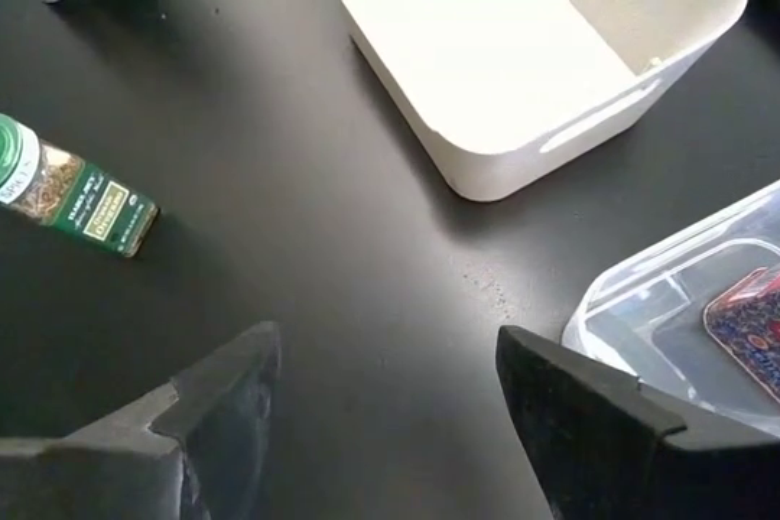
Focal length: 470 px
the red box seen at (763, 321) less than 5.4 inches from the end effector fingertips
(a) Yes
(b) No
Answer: (b) No
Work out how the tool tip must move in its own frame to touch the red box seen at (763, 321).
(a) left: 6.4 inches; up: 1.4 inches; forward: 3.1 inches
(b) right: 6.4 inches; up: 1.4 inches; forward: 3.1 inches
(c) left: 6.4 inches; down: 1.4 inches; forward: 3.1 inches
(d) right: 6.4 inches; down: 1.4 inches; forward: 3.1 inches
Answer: (d) right: 6.4 inches; down: 1.4 inches; forward: 3.1 inches
